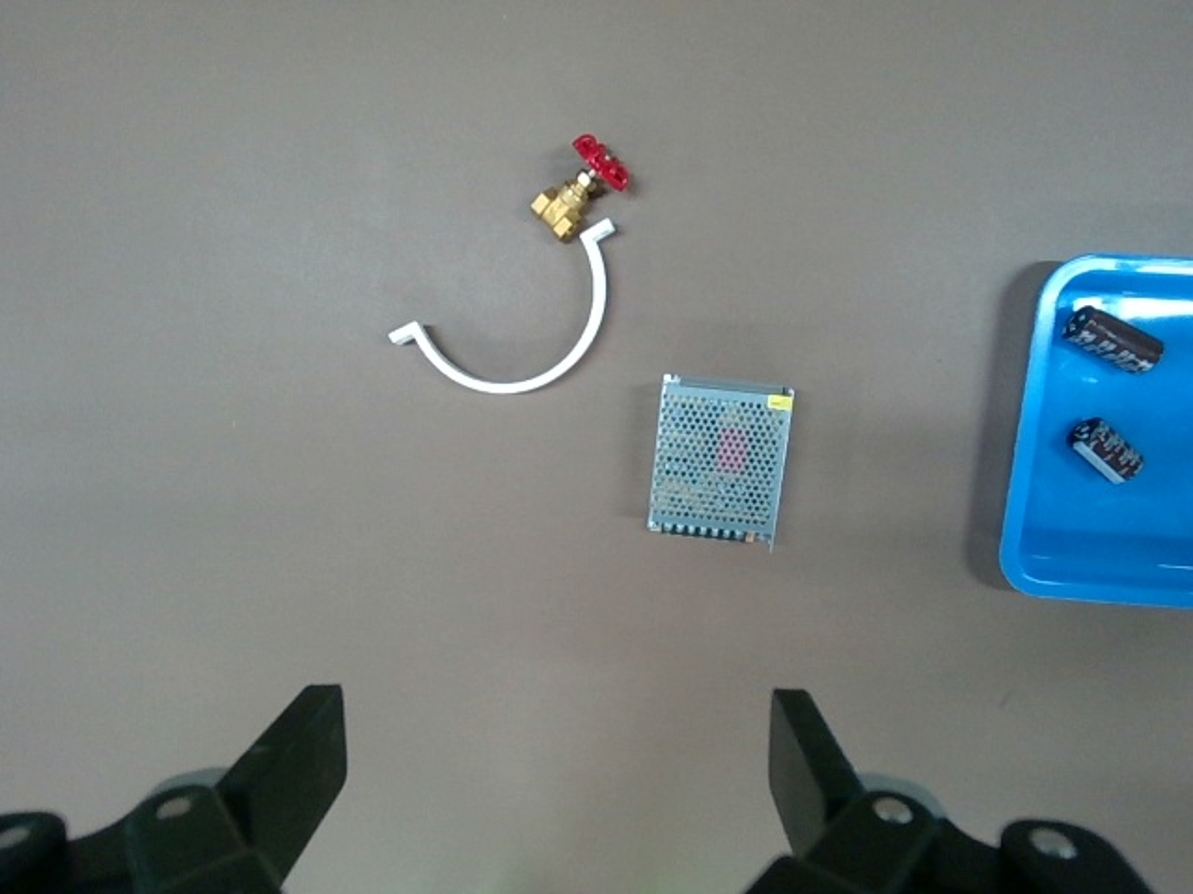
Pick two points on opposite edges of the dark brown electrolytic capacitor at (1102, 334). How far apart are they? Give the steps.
Real size ≈ 6.7 cm
Opposite edges: (1069, 318), (1156, 361)
Size in the image = √((1156 − 1069)² + (361 − 318)²) = 97 px
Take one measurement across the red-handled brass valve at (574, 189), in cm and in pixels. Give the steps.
Real size ≈ 7.0 cm
Opposite edges: (544, 220), (610, 154)
Size in the image = √((610 − 544)² + (220 − 154)²) = 93 px
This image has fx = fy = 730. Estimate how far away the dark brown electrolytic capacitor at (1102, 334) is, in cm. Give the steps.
Depth = focal length × real size ÷ size in the image = 730 × 6.7 ÷ 97 = 50.4 cm
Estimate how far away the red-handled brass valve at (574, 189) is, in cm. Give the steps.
Depth = focal length × real size ÷ size in the image = 730 × 7.0 ÷ 93 = 54.9 cm
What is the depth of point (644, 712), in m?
0.639
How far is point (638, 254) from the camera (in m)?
0.576
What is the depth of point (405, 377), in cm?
60.5
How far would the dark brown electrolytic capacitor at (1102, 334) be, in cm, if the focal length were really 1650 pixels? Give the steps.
Depth = focal length × real size ÷ size in the image = 1650 × 6.7 ÷ 97 = 114.0 cm
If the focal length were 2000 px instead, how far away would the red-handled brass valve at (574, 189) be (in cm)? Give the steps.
Depth = focal length × real size ÷ size in the image = 2000 × 7.0 ÷ 93 = 150.5 cm
